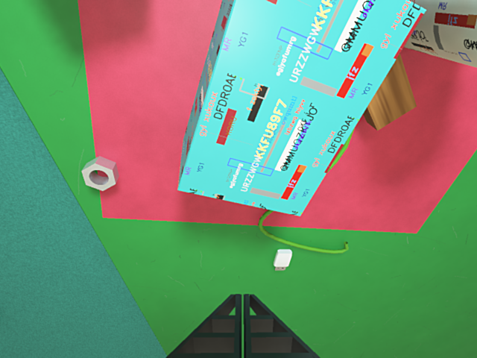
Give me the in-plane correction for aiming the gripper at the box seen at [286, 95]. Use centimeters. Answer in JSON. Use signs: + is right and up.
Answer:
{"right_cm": 2.6, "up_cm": 6.3}
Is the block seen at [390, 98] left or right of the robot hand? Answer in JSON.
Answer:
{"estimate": "right"}
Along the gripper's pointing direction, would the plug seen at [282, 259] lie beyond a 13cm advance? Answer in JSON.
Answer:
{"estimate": true}
